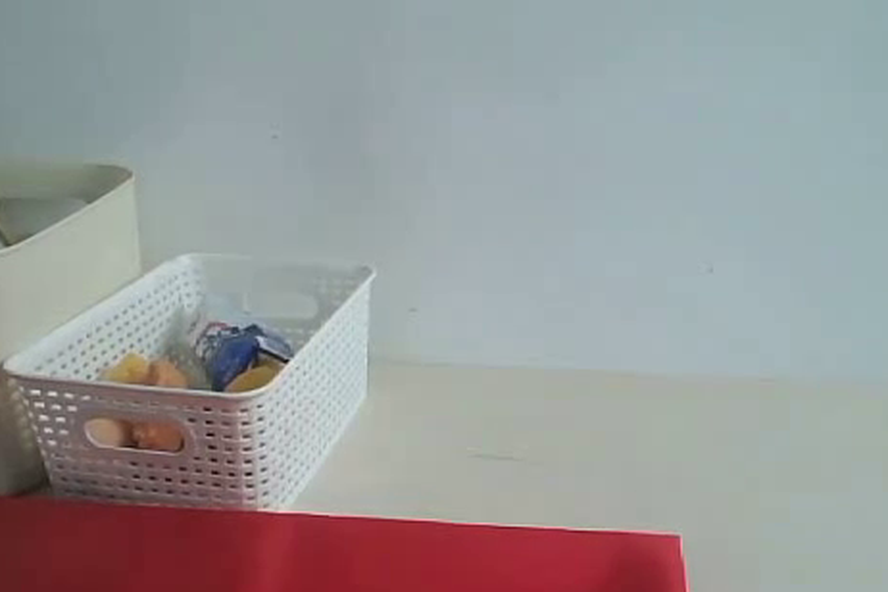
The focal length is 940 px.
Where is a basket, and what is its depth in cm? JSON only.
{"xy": [252, 450], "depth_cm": 48.3}
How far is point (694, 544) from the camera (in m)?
0.504
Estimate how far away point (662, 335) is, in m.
0.683
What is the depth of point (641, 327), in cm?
68.2
